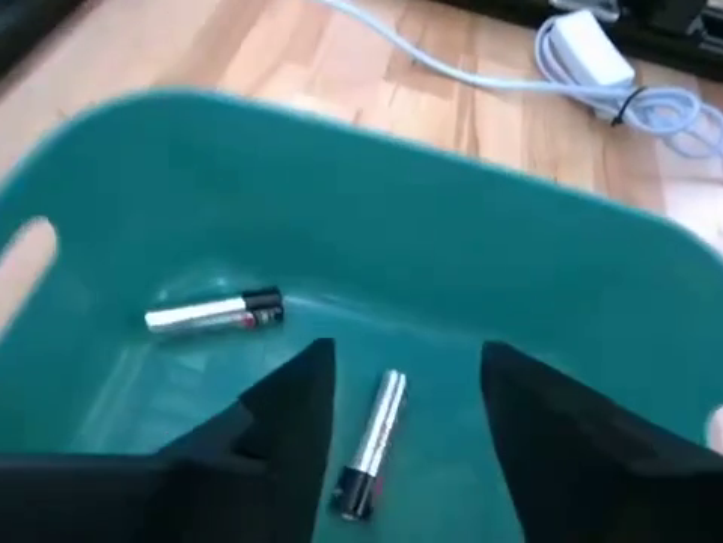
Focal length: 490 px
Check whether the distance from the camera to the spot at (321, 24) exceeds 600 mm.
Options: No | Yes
No
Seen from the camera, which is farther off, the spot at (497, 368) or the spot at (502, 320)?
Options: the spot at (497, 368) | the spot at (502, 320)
the spot at (502, 320)
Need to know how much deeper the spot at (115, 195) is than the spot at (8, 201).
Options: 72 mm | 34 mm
34 mm
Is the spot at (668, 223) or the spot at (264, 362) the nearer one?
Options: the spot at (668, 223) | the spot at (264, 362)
the spot at (668, 223)
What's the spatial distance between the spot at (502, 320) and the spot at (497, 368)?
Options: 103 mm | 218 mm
103 mm
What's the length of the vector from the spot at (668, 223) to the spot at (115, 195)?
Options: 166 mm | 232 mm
166 mm
